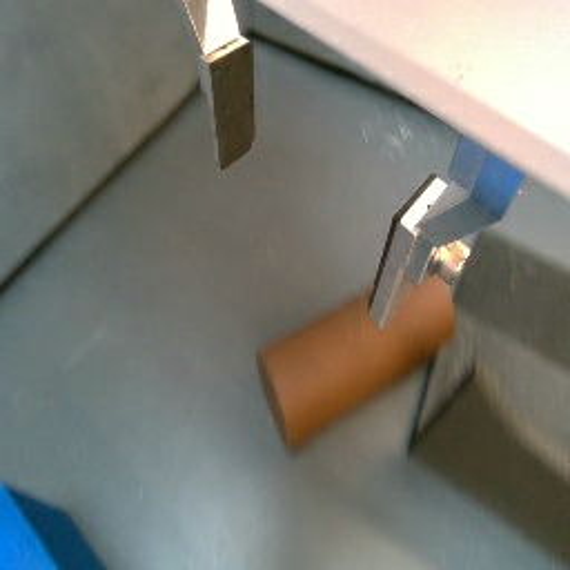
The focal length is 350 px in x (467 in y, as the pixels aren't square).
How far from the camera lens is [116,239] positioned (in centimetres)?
24.5

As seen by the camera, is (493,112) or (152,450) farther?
(152,450)

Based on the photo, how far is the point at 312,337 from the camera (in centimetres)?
16.9

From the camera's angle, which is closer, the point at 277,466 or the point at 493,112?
the point at 493,112

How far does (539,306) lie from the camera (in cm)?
19.7

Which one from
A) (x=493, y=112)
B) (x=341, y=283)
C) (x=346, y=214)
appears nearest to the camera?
(x=493, y=112)

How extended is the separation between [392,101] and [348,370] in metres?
0.234

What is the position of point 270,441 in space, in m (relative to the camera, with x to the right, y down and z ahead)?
(-0.004, 0.062, 0.185)

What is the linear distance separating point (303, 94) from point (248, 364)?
210 millimetres

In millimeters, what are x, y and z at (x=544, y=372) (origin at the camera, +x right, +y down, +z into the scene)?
(152, 37, 197)

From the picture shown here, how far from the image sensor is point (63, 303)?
0.727 ft

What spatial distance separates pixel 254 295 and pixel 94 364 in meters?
0.100

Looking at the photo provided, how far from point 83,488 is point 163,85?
0.237 metres

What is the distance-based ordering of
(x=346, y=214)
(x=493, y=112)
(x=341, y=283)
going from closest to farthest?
1. (x=493, y=112)
2. (x=341, y=283)
3. (x=346, y=214)

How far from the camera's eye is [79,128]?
9.86 inches

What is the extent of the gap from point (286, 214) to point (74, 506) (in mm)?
183

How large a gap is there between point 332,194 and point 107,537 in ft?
0.703

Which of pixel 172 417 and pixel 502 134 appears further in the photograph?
pixel 172 417

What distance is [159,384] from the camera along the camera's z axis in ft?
0.652

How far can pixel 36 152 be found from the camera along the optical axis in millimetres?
233

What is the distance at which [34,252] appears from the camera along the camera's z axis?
23.6 centimetres

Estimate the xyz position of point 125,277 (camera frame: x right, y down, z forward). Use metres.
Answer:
(-0.101, -0.005, 0.231)

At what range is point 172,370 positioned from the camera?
0.665 ft
